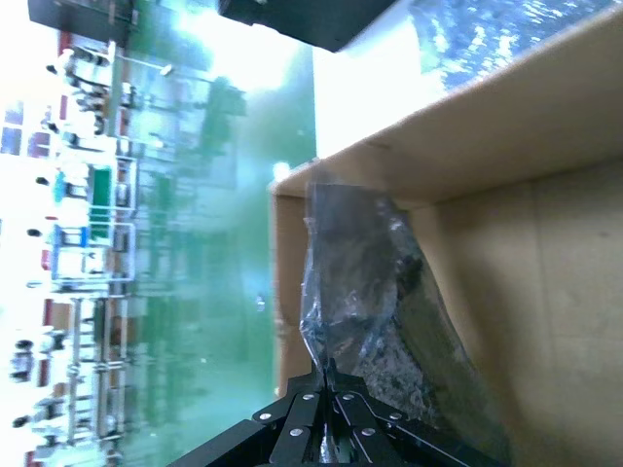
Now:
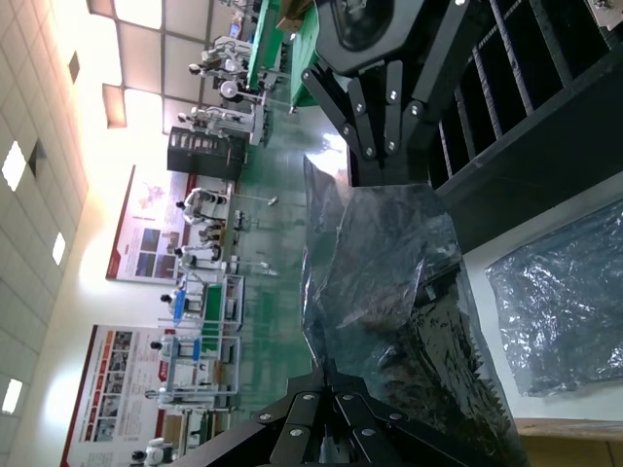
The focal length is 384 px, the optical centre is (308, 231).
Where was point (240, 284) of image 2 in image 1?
[133, 168]
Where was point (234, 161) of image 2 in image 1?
[119, 20]
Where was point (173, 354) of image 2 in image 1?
[57, 242]
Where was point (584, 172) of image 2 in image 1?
out of view
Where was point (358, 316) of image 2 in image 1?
moved
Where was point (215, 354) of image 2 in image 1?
[107, 242]
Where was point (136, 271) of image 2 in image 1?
[2, 149]
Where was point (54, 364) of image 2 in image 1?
out of view
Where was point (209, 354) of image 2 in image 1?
[100, 242]
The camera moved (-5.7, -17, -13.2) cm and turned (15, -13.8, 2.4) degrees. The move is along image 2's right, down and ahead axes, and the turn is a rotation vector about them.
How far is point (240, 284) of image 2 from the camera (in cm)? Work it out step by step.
Match in image 1: (133, 168)
Lens distortion: small
With the camera's turn undone = (133, 168) rotated by (-15, 13.8, -2.4) degrees = (236, 276)
Disparity in y = 276 - 284 = -8 px, too small to triangulate
Estimated depth ≈ 612.0 cm
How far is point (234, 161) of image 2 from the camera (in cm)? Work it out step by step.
Match in image 1: (119, 20)
Lens distortion: small
With the camera's turn undone = (119, 20) rotated by (-15, 13.8, -2.4) degrees = (230, 153)
Disparity in y = 153 - 161 = -8 px, too small to triangulate
Estimated depth ≈ 729.8 cm
